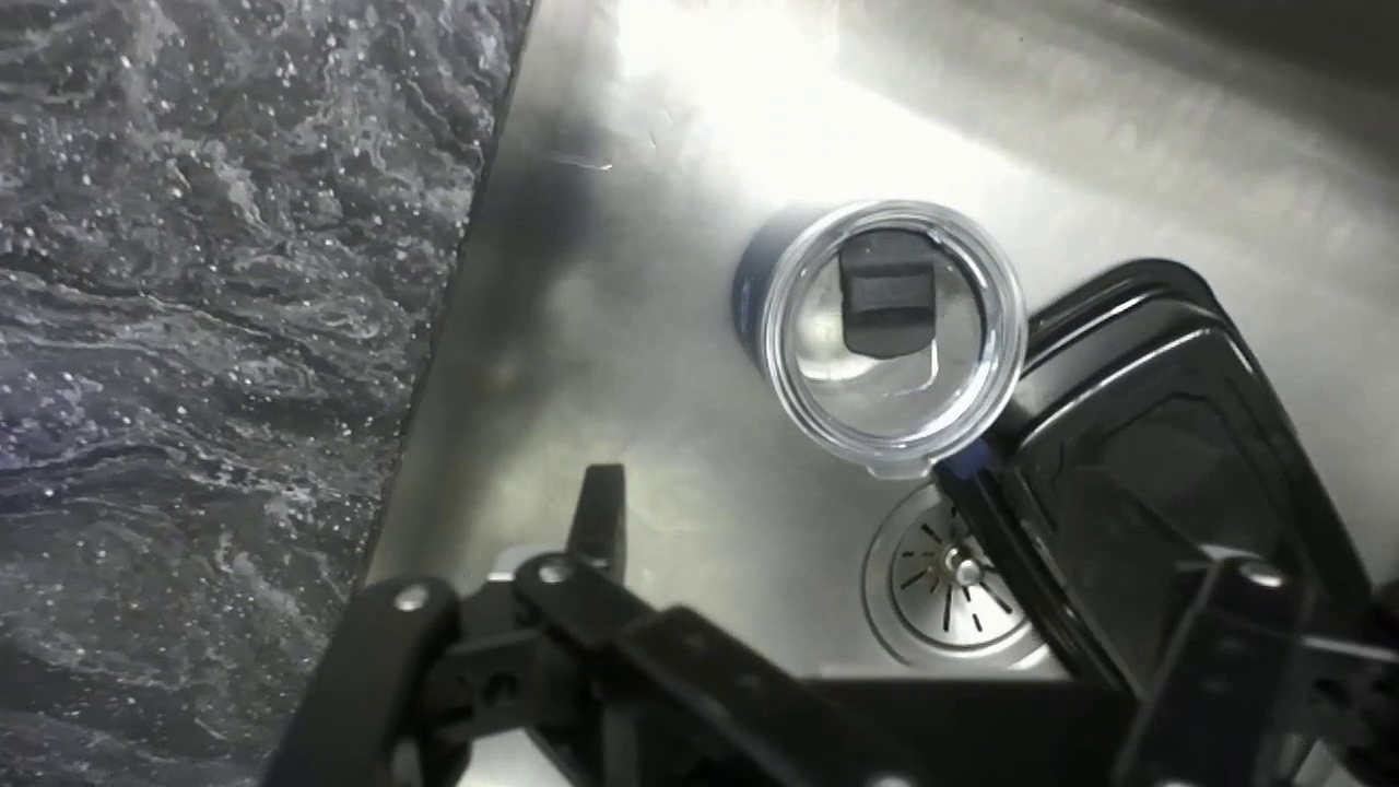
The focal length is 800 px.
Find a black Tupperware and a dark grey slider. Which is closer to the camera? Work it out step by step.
Black Tupperware: pixel (1170, 437), depth ≈ 34.3 cm
Dark grey slider: pixel (886, 295), depth ≈ 26.8 cm
Depths: 26.8 < 34.3
Closer: dark grey slider
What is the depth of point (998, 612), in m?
0.420
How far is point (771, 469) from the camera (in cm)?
39.0
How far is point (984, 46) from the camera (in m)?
0.346
